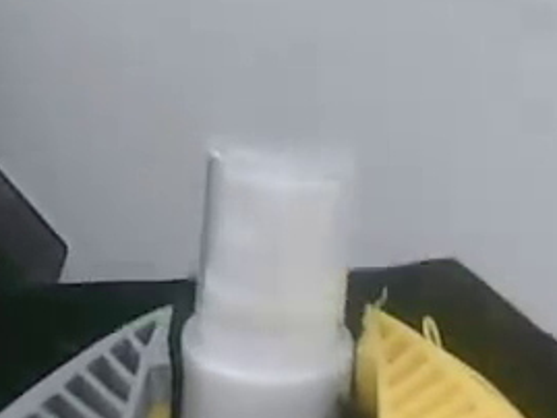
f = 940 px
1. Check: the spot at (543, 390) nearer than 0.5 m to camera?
No
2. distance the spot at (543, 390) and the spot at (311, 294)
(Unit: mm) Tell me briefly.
Between the spot at (543, 390) and the spot at (311, 294), the distance is 602 mm.
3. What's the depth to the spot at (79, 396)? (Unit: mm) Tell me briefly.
Relative to the camera, the spot at (79, 396) sits at a depth of 111 mm.
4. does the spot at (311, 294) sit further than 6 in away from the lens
No
